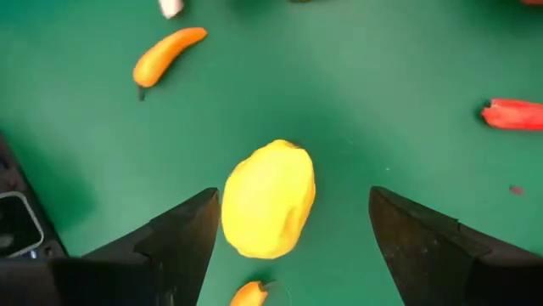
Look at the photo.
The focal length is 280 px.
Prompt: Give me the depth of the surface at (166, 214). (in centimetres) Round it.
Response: approx. 8 cm

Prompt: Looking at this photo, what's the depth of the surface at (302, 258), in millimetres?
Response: approx. 189 mm

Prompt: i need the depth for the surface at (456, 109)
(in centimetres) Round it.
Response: approx. 16 cm

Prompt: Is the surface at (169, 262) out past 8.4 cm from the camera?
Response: no

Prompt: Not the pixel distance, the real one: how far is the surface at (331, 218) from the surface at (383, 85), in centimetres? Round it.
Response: approx. 9 cm

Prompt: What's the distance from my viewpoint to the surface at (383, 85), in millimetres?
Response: approx. 163 mm

